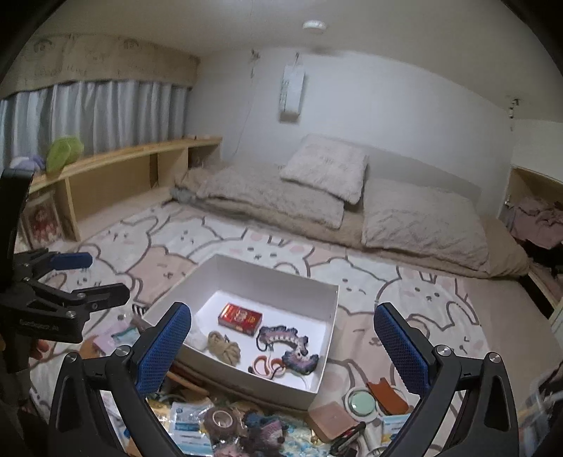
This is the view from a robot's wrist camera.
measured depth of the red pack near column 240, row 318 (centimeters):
45
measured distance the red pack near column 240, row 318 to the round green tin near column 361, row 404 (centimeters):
31
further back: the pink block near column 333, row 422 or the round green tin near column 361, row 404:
round green tin
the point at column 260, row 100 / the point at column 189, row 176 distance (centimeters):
62
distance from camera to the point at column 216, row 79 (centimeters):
109
